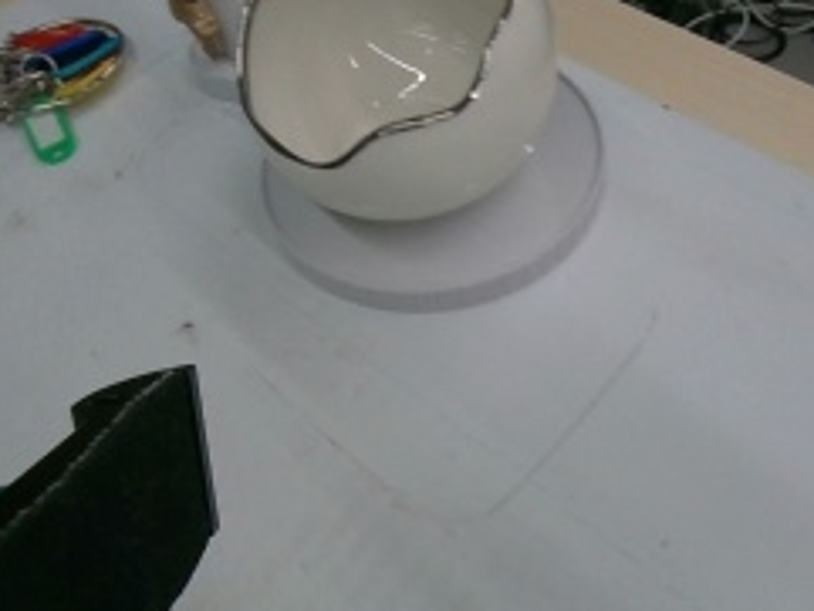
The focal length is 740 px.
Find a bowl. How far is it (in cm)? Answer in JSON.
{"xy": [396, 75], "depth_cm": 35.6}
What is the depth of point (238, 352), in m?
0.325
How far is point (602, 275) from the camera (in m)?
0.333
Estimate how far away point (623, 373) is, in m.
0.307
